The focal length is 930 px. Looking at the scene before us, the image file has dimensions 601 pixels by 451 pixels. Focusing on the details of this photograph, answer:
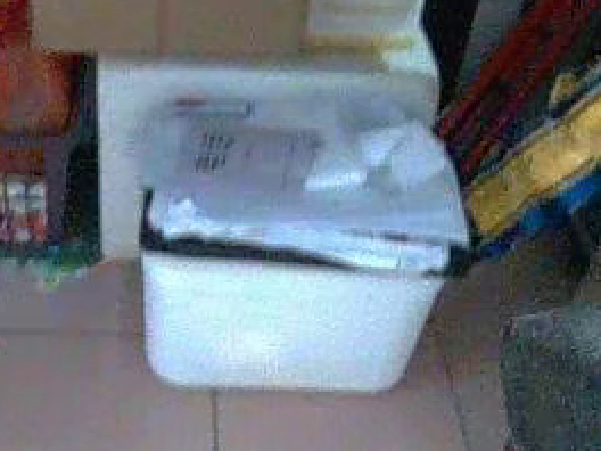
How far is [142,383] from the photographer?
1017 millimetres

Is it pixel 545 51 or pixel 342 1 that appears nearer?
pixel 342 1

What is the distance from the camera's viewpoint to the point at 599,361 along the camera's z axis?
89mm

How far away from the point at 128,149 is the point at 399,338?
14.65 inches

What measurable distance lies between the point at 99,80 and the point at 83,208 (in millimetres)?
236

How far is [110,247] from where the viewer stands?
1.168m

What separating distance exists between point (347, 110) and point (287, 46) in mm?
105

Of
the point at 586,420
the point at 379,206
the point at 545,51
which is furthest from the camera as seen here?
the point at 545,51

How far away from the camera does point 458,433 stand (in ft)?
3.372

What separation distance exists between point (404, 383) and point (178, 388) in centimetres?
25.4

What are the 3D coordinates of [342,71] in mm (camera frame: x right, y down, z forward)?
(43, -166, 1046)

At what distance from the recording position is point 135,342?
3.479 feet

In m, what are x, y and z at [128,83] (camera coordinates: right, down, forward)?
(-0.188, -0.156, 1.015)

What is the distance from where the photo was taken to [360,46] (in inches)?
42.95

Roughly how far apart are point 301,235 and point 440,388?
0.298m

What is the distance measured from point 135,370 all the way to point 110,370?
0.093 feet

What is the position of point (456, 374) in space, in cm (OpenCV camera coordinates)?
(17.5, 17.1, 108.9)

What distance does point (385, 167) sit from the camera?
0.944 m

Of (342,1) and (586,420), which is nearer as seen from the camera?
(586,420)

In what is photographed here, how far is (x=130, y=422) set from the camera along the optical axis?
3.201 feet

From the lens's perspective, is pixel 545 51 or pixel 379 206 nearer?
pixel 379 206

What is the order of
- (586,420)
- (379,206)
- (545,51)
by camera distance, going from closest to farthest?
(586,420) → (379,206) → (545,51)

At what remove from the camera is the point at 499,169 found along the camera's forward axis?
3.510ft
